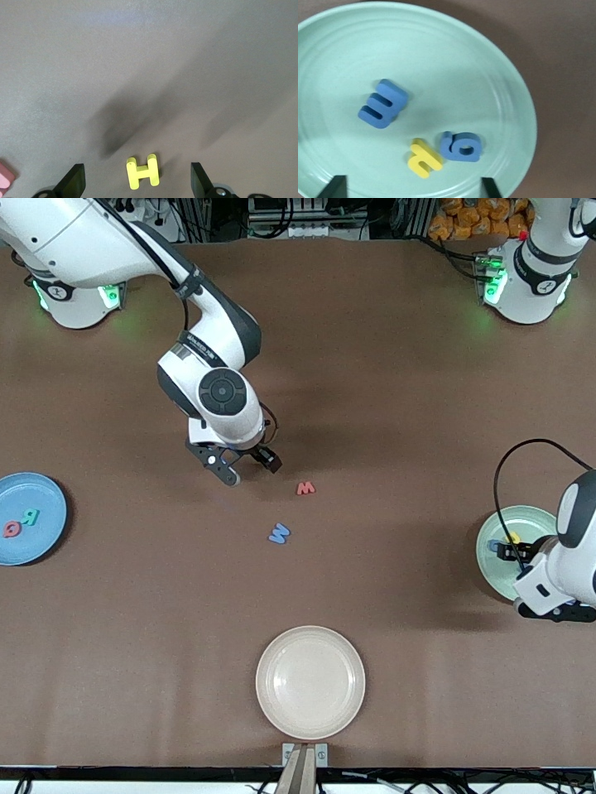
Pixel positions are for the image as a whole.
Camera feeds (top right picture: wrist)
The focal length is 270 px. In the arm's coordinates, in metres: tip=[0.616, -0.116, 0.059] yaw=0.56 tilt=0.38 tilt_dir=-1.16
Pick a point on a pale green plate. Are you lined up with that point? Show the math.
Pale green plate: at (310, 47)
Where the gripper would land: (422, 137)
Error right in the image ≈ -0.071 m
Error up in the image ≈ 0.077 m
Image right, in the arm's axes = (cos(yaw), sin(yaw)) = (cos(0.56), sin(0.56)) = (0.847, 0.531)
Image up, in the arm's axes = (-sin(yaw), cos(yaw)) = (-0.531, 0.847)
Move = error right * image right + error up * image up = -0.071 * (0.847, 0.531) + 0.077 * (-0.531, 0.847) = (-0.101, 0.028) m
New position = tip + move = (0.616, -0.116) + (-0.101, 0.028) = (0.515, -0.088) m
Length of the move = sqrt((-0.101)^2 + 0.028^2) = 0.105 m
Lined up (within 0.02 m)? 0.105 >= 0.02, so no
